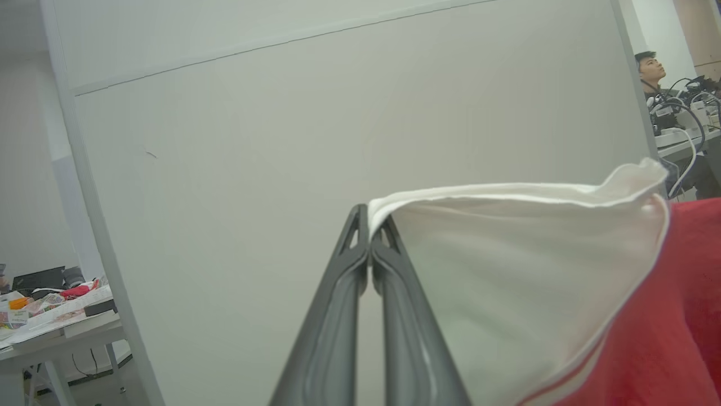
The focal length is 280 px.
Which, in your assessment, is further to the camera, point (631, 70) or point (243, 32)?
point (631, 70)

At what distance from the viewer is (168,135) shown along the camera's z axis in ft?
1.53

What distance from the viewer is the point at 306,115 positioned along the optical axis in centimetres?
48.1

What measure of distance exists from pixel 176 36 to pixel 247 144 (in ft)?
0.74

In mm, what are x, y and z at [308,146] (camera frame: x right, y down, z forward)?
(-92, -85, 487)

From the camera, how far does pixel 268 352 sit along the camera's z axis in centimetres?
51.4

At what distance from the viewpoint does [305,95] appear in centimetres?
47.7

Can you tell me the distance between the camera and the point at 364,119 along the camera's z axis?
490 mm

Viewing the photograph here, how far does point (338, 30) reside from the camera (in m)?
0.47

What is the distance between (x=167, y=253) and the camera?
483 millimetres

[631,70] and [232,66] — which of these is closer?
[232,66]

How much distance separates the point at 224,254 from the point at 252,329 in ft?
0.50

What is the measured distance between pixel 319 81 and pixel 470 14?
302 mm

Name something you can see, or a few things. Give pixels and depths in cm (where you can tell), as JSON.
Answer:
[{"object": "person", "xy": [653, 73]}, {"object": "pale partition wall", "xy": [337, 124], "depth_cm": 48.6}, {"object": "cluttered desk", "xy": [50, 316]}, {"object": "white sleeve", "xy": [506, 270]}]

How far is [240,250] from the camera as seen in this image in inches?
19.34

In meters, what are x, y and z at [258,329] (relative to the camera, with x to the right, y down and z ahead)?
(-0.190, 0.254, 0.508)

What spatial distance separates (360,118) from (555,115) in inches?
14.79
